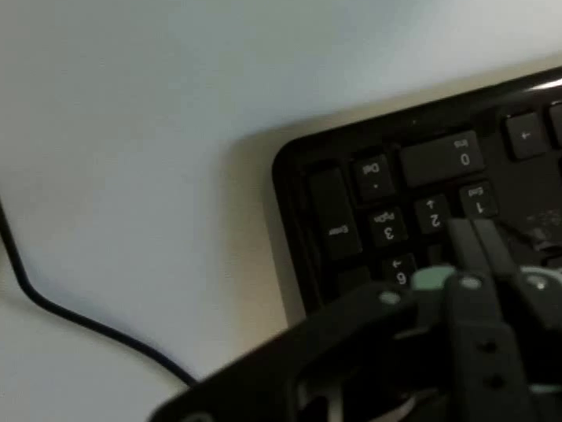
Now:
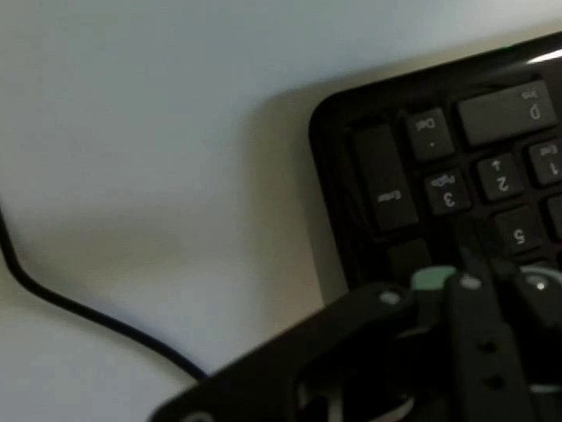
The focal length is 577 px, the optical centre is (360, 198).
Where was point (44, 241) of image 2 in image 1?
[49, 262]
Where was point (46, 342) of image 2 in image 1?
[53, 347]
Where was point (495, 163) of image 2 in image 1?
[430, 202]
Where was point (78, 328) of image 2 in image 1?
[79, 335]
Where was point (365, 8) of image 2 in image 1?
[323, 60]
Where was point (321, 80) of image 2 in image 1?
[285, 125]
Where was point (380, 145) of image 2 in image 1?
[331, 186]
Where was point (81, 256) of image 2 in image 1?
[80, 275]
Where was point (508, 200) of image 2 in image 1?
[441, 233]
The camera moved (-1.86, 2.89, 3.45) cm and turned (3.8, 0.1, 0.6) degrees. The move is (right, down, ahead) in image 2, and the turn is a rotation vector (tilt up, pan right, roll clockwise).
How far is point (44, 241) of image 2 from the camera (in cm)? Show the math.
Match in image 1: (49, 262)
Lens distortion: small
With the camera's turn undone = (49, 262) rotated by (-3.8, -0.1, -0.6) degrees = (46, 304)
Parallax in y = 304 - 241 = 63 px
Pixels from centre = 304 - 198 = 106 px
Depth = (focal length × move down - pixels from centre × move ahead) / parallax = (577 × 2.89 - 106 × 3.45) / 63 = (1667.53 - 365.7) / 63 = 1301.83 / 63 = 20.7 cm
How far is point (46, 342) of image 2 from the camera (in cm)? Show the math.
Match in image 1: (53, 347)
Lens distortion: small
With the camera's turn undone = (53, 347) rotated by (-3.8, -0.1, -0.6) degrees = (47, 392)
Parallax in y = 392 - 342 = 50 px
Pixels from centre = 392 - 198 = 194 px
Depth = (focal length × move down - pixels from centre × move ahead) / parallax = (577 × 2.89 - 194 × 3.45) / 50 = (1667.53 - 669.3) / 50 = 998.23 / 50 = 20.0 cm
